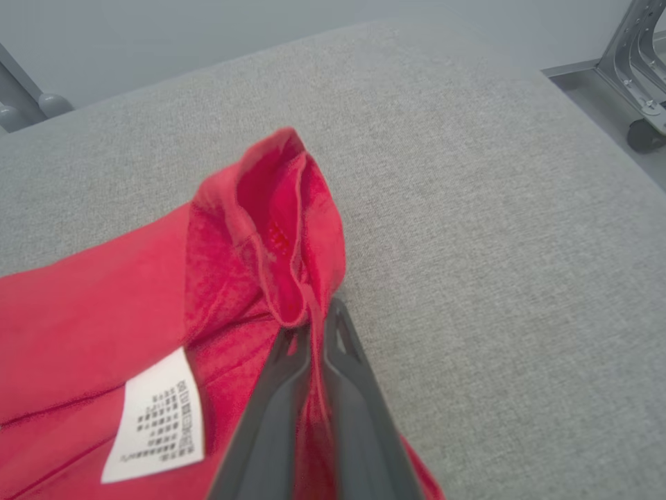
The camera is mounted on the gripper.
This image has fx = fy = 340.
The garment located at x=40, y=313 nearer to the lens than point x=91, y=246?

yep

